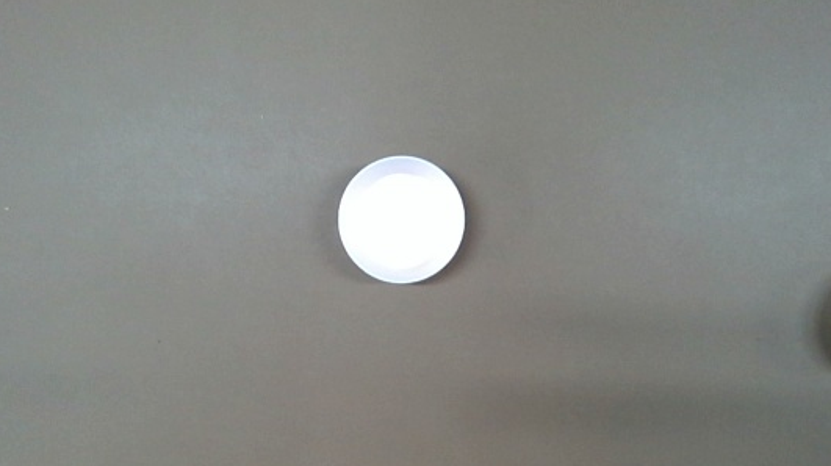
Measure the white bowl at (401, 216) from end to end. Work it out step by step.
Actual span ≈ 12.2 cm
Opposite edges: (338, 219), (464, 219)
Span in pixels = 464 − 338 = 126 px
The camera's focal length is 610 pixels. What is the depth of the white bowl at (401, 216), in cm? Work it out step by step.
Distance = focal length × actual span / span in pixels = 610 × 12.2 / 126 = 59.1 cm
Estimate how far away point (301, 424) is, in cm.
65.1
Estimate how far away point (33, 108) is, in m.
0.607
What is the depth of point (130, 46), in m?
0.595
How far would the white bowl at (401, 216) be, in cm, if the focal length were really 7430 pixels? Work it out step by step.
Distance = focal length × actual span / span in pixels = 7430 × 12.2 / 126 = 719.4 cm
